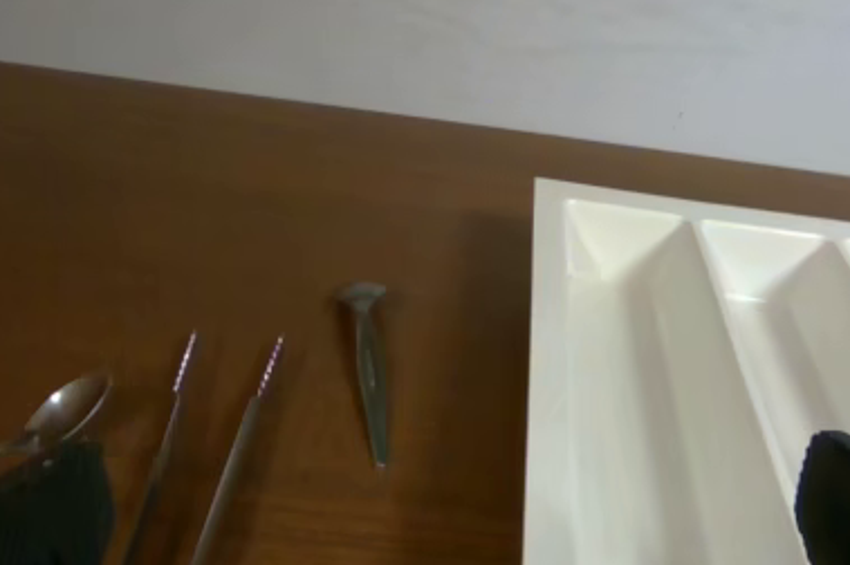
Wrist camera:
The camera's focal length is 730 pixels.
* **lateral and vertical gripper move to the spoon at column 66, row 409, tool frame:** left: 17cm, then down: 13cm
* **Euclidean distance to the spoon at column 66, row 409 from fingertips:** 27cm
